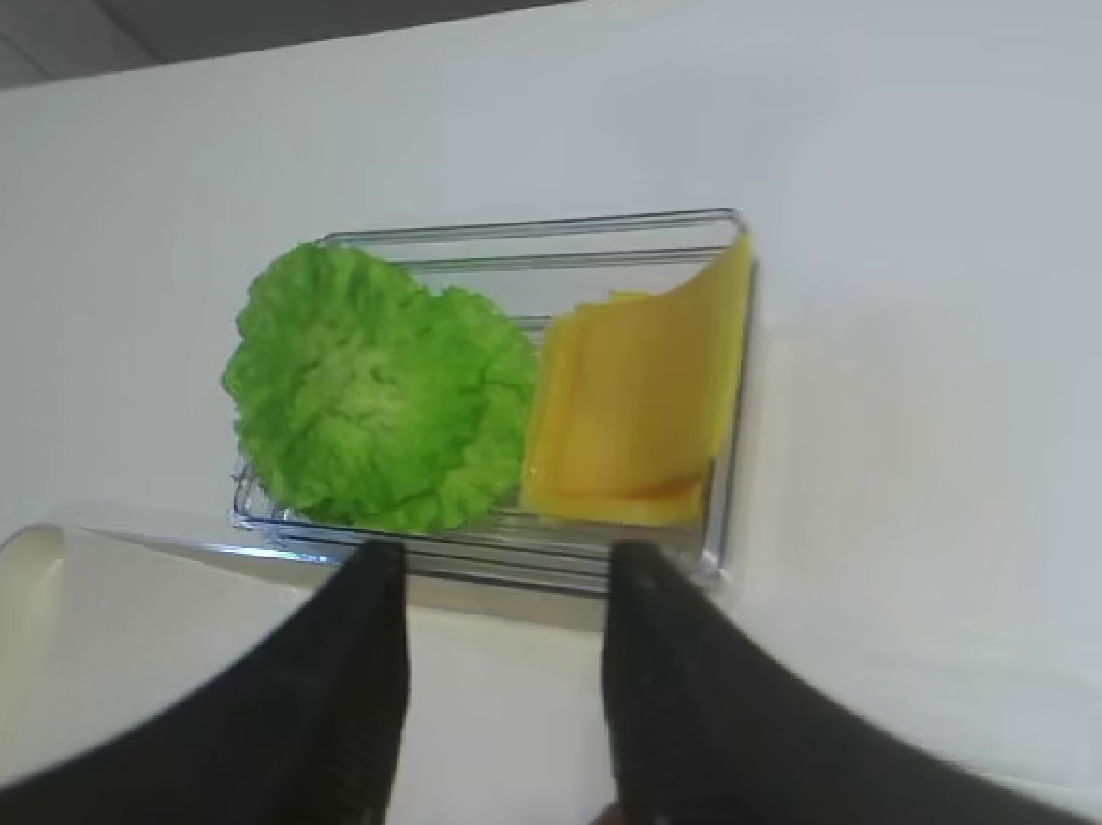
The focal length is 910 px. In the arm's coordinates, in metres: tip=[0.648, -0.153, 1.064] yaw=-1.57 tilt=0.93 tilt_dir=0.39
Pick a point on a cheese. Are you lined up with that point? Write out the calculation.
Cheese: pixel (638, 397)
Spot straight below the gripper: (810, 765)
Gap right in the image ~ -0.035 m
Gap up in the image ~ 0.122 m
Image right, in the arm's axes = (cos(yaw), sin(yaw)) = (cos(-1.57), sin(-1.57)) = (0.001, -1.000)
Image up, in the arm's axes = (-sin(yaw), cos(yaw)) = (1.000, 0.001)
Move = gap right * image right + gap up * image up = -0.035 * (0.001, -1.000) + 0.122 * (1.000, 0.001) = (0.122, 0.035) m
Target = tip + move = (0.648, -0.153) + (0.122, 0.035) = (0.770, -0.118) m
Distance to move = sqrt(0.122**2 + 0.035**2) = 0.127 m
Lined up (within 0.02 m)? 0.127 >= 0.02, so no
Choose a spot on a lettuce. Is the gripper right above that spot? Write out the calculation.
Lettuce: pixel (384, 386)
Spot straight below the gripper: (810, 765)
Gap right in the image ~ -0.146 m
Gap up in the image ~ 0.151 m
Image right, in the arm's axes = (cos(yaw), sin(yaw)) = (cos(-1.57), sin(-1.57)) = (0.001, -1.000)
Image up, in the arm's axes = (-sin(yaw), cos(yaw)) = (1.000, 0.001)
Move = gap right * image right + gap up * image up = -0.146 * (0.001, -1.000) + 0.151 * (1.000, 0.001) = (0.151, 0.146) m
Target = tip + move = (0.648, -0.153) + (0.151, 0.146) = (0.799, -0.007) m
Distance to move = sqrt(0.151**2 + 0.146**2) = 0.210 m
Lined up (within 0.02 m)? 0.210 >= 0.02, so no
